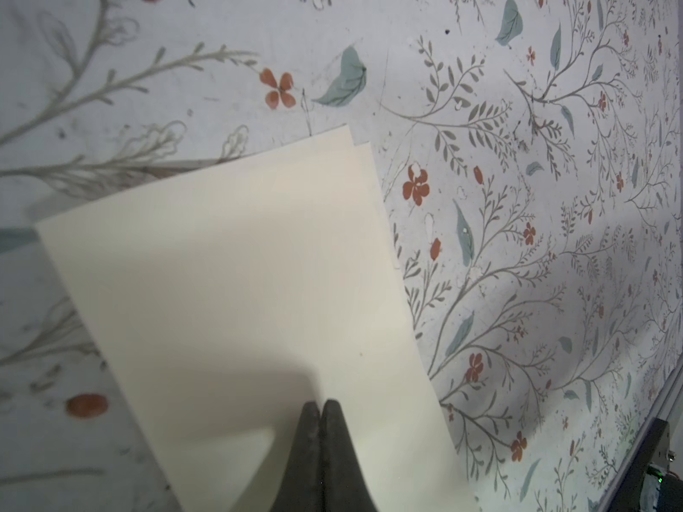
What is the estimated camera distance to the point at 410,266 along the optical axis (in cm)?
12.8

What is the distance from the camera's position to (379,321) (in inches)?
4.62

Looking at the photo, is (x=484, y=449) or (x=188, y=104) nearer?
(x=188, y=104)

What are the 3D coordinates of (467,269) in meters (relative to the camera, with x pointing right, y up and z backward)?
(0.064, -0.006, -0.152)

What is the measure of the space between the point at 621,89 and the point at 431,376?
1.067ft

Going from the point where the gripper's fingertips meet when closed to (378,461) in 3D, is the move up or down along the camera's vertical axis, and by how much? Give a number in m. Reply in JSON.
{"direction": "down", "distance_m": 0.028}

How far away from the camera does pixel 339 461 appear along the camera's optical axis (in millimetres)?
70

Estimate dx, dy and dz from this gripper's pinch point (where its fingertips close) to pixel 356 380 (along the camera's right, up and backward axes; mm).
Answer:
(13, 6, -16)

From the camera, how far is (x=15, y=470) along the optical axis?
58 mm

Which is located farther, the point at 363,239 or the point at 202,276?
the point at 363,239

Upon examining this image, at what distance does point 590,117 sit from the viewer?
0.24 meters

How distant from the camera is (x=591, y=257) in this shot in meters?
0.25

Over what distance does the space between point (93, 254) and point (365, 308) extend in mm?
86

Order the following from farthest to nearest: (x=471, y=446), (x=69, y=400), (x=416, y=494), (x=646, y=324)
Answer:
(x=646, y=324) → (x=471, y=446) → (x=416, y=494) → (x=69, y=400)

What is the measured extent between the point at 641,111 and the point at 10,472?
49.8 centimetres

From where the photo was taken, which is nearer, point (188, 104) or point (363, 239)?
point (188, 104)

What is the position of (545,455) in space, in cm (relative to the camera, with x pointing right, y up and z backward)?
(14.0, -12.9, -21.0)

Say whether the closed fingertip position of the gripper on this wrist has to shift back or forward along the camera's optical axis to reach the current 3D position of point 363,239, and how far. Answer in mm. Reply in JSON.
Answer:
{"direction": "forward", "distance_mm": 17}

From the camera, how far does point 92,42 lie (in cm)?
6.3

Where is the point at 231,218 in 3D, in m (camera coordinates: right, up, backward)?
(-0.033, 0.010, -0.083)

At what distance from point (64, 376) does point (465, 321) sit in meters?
0.16

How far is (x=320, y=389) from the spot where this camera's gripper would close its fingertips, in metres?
0.009

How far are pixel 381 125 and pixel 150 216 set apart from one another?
89 mm

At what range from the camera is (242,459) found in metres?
0.09

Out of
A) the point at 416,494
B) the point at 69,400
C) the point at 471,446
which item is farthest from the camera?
the point at 471,446

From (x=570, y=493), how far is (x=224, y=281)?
1.016ft

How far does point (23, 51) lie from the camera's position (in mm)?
57
